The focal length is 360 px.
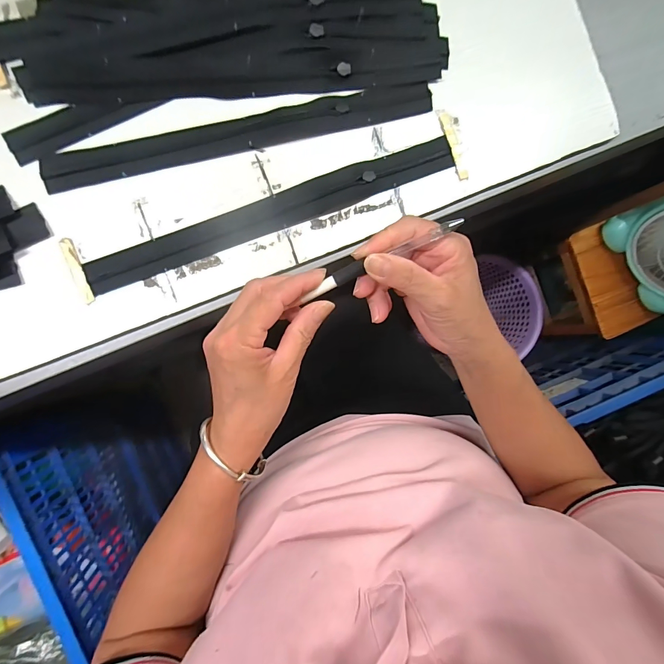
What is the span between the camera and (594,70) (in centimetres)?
36.7

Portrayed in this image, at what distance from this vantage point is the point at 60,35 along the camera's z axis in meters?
0.301

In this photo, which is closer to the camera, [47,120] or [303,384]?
[47,120]

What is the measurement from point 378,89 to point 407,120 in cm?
3.9

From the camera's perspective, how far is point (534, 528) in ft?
0.738

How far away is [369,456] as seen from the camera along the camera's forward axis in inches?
13.28

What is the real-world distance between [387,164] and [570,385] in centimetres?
72.3

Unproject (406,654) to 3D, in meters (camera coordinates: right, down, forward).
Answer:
(0.038, 0.165, 0.184)

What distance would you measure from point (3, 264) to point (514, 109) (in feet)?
1.808

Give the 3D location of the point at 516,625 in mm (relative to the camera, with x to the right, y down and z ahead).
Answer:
(94, 149, 183)

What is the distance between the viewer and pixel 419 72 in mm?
341

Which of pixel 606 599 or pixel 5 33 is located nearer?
pixel 606 599

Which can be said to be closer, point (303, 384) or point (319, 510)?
point (319, 510)

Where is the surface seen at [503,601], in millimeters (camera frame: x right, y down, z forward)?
(92, 145, 194)

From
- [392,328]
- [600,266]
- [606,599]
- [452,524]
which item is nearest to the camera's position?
[606,599]

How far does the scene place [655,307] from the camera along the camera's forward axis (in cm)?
69.0

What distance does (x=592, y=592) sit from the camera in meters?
0.185

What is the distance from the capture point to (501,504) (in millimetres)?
255

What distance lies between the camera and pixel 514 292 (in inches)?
34.52

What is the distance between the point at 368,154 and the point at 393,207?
0.181ft

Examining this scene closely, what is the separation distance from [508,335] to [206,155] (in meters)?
0.795

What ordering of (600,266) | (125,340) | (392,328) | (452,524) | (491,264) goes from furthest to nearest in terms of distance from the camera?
(491,264) → (600,266) → (392,328) → (125,340) → (452,524)

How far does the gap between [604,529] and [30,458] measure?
2.219ft
